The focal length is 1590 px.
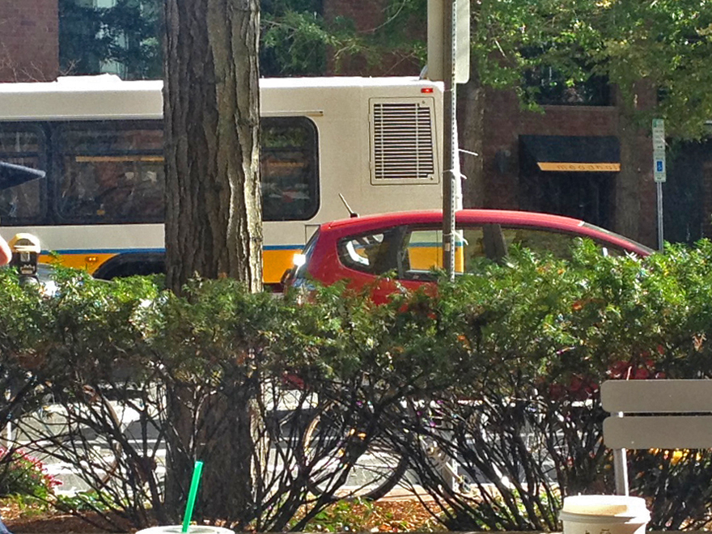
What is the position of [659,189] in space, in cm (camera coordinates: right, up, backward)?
(518, 131, -2717)

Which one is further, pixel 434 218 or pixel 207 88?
pixel 434 218

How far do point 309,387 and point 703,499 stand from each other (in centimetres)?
136

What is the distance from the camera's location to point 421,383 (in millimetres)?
5040

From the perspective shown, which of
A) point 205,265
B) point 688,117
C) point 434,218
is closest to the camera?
point 205,265

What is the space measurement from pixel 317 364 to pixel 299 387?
121 mm

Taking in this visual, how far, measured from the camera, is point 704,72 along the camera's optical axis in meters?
22.2

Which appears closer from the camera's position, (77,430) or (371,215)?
(77,430)

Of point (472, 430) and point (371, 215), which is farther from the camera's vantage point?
point (371, 215)

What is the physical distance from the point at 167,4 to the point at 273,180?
45.1 ft

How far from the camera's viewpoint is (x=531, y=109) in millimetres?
26975

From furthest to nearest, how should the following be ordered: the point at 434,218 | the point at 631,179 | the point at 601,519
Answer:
1. the point at 631,179
2. the point at 434,218
3. the point at 601,519

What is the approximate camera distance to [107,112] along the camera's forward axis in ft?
64.5

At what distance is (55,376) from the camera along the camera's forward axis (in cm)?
518

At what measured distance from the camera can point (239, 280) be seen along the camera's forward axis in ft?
19.5

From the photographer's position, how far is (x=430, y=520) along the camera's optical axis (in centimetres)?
545

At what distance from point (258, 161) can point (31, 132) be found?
13.8 meters

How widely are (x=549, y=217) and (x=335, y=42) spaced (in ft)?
32.0

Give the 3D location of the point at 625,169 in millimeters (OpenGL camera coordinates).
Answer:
(4757, 1716, -28104)

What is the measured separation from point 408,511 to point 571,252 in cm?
110

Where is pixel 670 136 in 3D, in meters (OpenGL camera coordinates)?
(5.14, 2.13, -26.07)

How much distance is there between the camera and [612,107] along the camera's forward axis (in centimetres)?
2937

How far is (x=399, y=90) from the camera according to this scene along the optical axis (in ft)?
66.4
